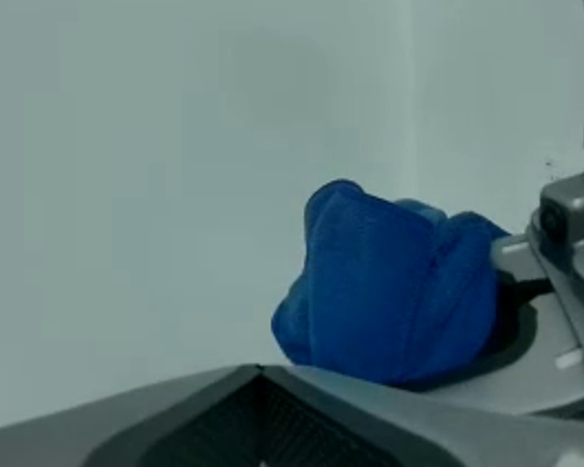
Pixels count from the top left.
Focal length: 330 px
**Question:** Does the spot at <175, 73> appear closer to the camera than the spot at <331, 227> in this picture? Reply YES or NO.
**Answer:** NO

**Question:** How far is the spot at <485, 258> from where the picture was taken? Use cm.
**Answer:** In this image, the depth of the spot at <485, 258> is roughly 14.7 cm.

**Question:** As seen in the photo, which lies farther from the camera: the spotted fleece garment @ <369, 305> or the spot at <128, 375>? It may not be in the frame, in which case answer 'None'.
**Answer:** None

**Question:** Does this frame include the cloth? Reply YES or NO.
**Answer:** YES

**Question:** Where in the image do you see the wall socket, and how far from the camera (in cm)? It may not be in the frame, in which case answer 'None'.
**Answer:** None

